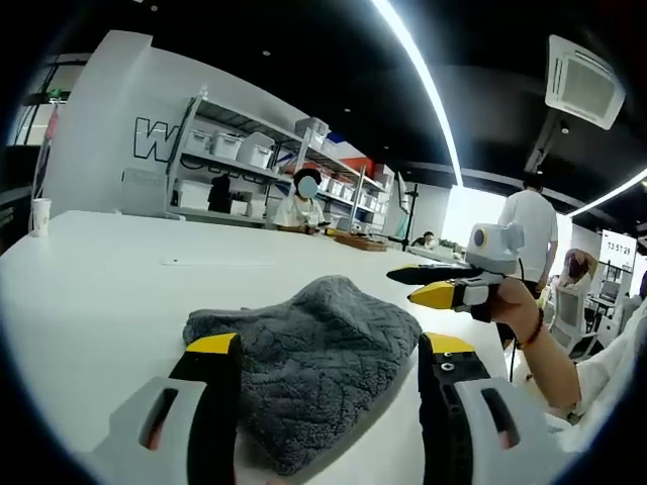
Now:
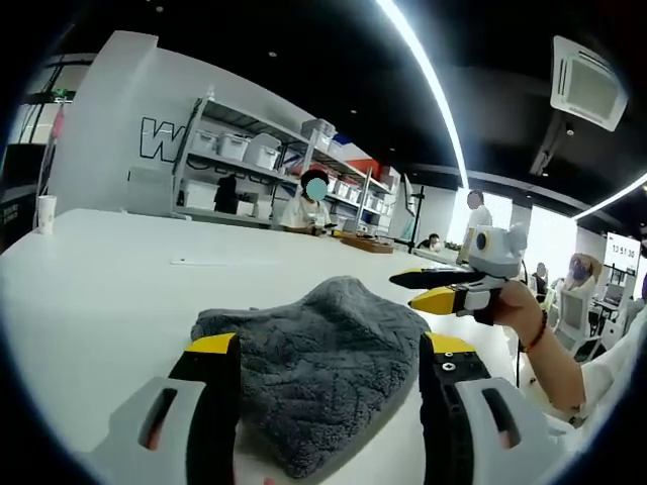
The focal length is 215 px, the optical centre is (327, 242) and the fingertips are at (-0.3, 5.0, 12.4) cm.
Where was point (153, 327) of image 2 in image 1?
[146, 328]
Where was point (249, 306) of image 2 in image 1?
[240, 306]
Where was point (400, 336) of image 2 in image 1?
[389, 336]
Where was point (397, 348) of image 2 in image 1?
[386, 347]
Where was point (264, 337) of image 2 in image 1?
[253, 337]
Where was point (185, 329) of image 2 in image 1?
[177, 330]
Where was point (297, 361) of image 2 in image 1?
[285, 360]
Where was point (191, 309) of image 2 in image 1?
[182, 310]
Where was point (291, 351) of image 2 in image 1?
[279, 350]
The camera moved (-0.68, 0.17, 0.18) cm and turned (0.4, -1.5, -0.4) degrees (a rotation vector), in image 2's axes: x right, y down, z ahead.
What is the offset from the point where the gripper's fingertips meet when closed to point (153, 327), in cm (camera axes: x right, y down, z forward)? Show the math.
Match in image 1: (146, 328)
Lens distortion: too large to triangulate
Depth by eye ≈ 15.8 cm
Right of the camera ≈ -18.6 cm
Down from the camera ≈ 9.1 cm
Offset = (right, down, depth) − fingertips = (-18.6, 9.1, 15.8) − (-0.3, 5.0, 12.4) = (-18.3, 4.1, 3.4) cm
Between the fingers? no
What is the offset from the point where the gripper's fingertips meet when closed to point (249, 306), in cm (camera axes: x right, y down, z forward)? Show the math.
Match in image 1: (240, 306)
Lens distortion: small
With the camera's turn undone = (240, 306) rotated by (-0.4, 1.5, 0.4) degrees = (246, 306)
Disparity in x = 246 − 249 = -3 px, too small to triangulate
Depth by eye ≈ 28.5 cm
Right of the camera ≈ -11.2 cm
Down from the camera ≈ 9.2 cm
Offset = (right, down, depth) − fingertips = (-11.2, 9.2, 28.5) − (-0.3, 5.0, 12.4) = (-10.9, 4.2, 16.1) cm
Between the fingers? no
